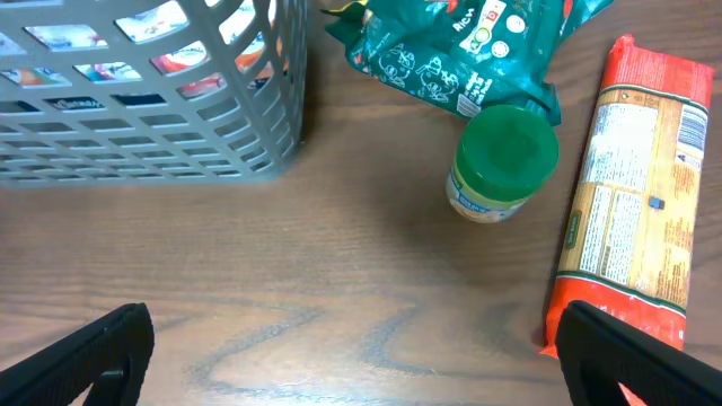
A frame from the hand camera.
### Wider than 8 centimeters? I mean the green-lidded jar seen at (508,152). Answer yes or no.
No.

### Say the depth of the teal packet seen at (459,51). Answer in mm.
That's 292 millimeters.

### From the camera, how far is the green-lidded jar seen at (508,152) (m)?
Estimated at 0.249 meters.

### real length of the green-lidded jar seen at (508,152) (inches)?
Roughly 3.7 inches at its longest.

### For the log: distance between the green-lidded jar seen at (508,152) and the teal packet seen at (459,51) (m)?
approx 0.099 meters

